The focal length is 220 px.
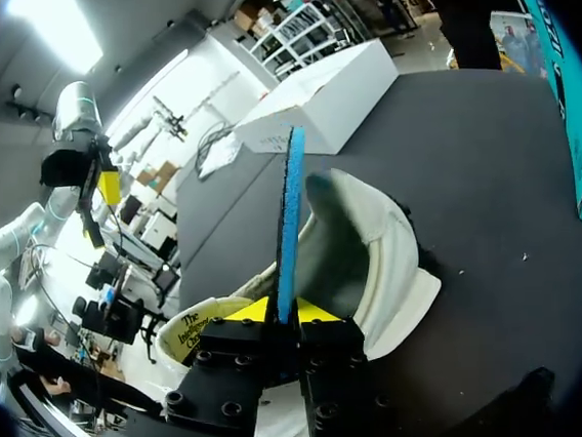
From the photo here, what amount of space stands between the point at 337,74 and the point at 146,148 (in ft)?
7.550

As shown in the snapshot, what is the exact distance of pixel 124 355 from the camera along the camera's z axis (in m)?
2.405

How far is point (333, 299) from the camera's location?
0.472 ft

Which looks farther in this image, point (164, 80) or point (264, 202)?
point (164, 80)

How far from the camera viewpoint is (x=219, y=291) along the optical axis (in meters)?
0.325

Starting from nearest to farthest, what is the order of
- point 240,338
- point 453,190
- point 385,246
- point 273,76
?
point 240,338, point 385,246, point 453,190, point 273,76

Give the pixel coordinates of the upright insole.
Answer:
[290,215]

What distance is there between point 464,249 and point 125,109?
5.082 meters

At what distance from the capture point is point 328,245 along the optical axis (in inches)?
5.33

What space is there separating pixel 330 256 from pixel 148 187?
177.09 inches

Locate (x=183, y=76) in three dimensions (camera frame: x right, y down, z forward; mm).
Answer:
(-2242, -3042, 3479)

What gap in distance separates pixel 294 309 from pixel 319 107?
293 mm

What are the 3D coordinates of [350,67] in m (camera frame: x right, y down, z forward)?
(0.108, -0.266, 0.304)

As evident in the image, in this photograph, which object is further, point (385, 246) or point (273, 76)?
point (273, 76)

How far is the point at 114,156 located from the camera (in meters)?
0.968

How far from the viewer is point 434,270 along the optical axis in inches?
5.75

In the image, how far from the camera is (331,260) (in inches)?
5.45

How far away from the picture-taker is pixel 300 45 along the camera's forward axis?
324.2 centimetres
